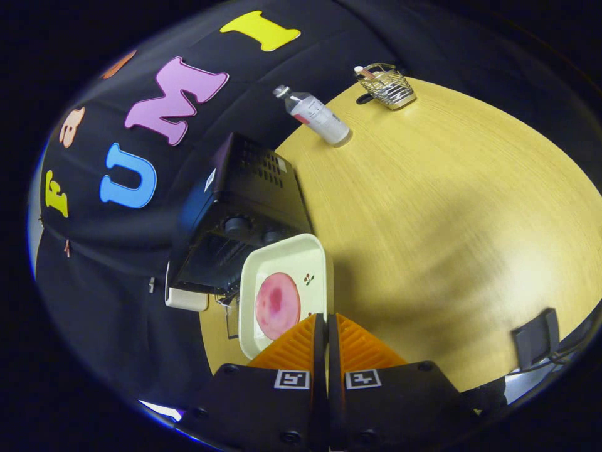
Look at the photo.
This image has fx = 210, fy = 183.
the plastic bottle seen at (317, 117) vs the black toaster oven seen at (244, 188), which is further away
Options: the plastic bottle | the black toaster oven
the plastic bottle
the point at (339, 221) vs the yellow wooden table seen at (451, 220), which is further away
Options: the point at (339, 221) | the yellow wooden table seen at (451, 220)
the point at (339, 221)
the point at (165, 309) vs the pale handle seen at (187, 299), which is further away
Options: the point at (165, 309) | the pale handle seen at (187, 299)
the point at (165, 309)
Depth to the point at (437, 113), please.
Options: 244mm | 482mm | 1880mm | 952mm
244mm
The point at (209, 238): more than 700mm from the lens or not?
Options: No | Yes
No
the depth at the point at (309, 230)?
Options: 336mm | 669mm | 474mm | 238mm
336mm
